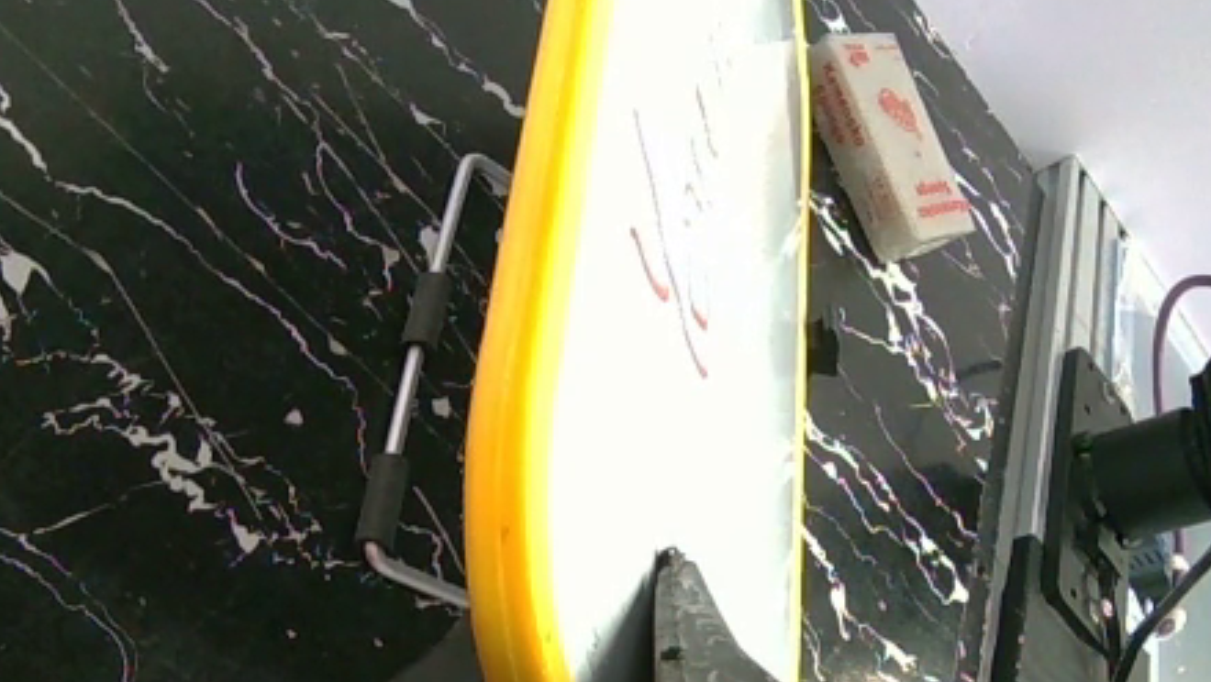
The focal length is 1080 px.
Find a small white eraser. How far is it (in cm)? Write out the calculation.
Pixel: (868, 111)
Edges: (836, 36), (928, 247)
Span in the image = √((928 − 836)² + (247 − 36)²) = 230 px
Physical span ≈ 11.7 cm
Distance from the camera = focal length × physical span / span in the image = 1080 × 11.7 / 230 = 54.9 cm
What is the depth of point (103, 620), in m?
0.23
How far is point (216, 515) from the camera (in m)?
0.26
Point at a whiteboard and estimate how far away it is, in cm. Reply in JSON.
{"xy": [637, 419], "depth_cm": 13.0}
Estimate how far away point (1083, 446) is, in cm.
58.7
